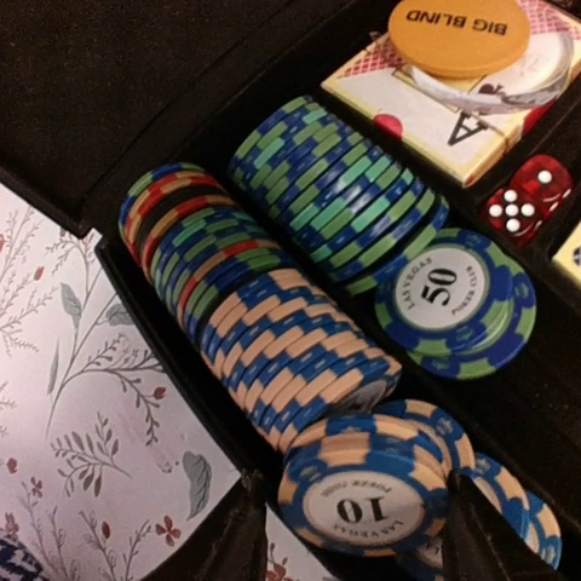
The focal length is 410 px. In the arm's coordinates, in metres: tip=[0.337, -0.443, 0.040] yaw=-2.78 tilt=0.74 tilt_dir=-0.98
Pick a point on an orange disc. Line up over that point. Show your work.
Orange disc: at (454, 39)
Spot straight below the gripper: (353, 493)
Error right in the picture ≈ 0.035 m
Error up in the picture ≈ 0.131 m
Picture right, in the arm's axes = (cos(yaw), sin(yaw)) = (cos(-2.78), sin(-2.78)) = (-0.935, -0.354)
Picture up, in the arm's axes = (-sin(yaw), cos(yaw)) = (0.354, -0.935)
Move = error right × picture right + error up × picture up = 0.035 × (-0.935, -0.354) + 0.131 × (0.354, -0.935) = (0.014, -0.135) m
New position = tip + move = (0.337, -0.443) + (0.014, -0.135) = (0.351, -0.578) m
Length of the move = √(0.014² + (-0.135)²) = 0.136 m
Already lined up (within 0.02 m)? 0.136 ≥ 0.02, so no
